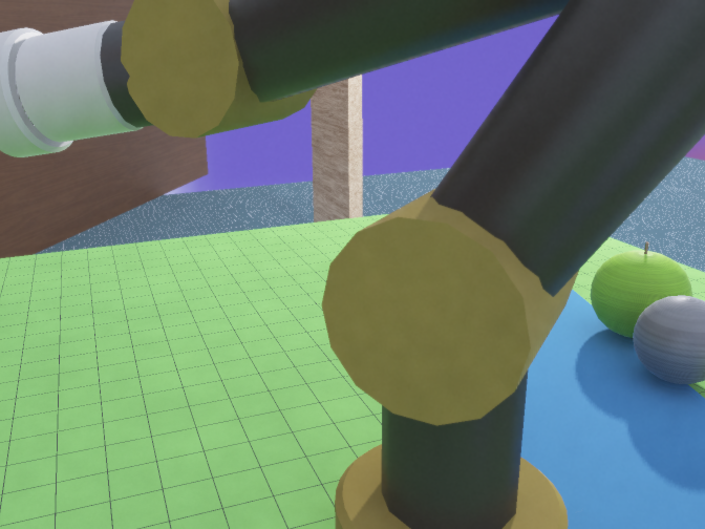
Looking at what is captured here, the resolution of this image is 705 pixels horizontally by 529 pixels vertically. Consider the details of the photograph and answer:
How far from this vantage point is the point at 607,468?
1.411ft

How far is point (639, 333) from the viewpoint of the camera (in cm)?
52.4

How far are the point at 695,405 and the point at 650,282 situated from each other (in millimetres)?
109

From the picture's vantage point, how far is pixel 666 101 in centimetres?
22.8

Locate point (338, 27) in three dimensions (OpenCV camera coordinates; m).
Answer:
(-0.007, -0.113, 0.324)

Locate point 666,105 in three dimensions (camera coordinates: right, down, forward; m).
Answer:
(0.103, -0.052, 0.229)

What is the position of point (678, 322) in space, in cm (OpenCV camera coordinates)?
(23.5, 4.2, 50.2)

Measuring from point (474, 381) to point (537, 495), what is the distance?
0.116 meters

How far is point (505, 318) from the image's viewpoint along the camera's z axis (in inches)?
10.11

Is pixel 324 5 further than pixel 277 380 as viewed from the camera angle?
No

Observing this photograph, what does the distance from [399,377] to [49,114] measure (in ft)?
0.974

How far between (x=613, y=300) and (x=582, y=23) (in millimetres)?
390

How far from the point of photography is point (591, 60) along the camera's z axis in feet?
0.763

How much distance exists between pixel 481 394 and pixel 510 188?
0.266 feet

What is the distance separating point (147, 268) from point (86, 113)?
1.275ft

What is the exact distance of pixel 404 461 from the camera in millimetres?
319

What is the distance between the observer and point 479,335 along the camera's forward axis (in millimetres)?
264

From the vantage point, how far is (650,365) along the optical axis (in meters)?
0.520

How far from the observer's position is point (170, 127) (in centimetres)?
41.0
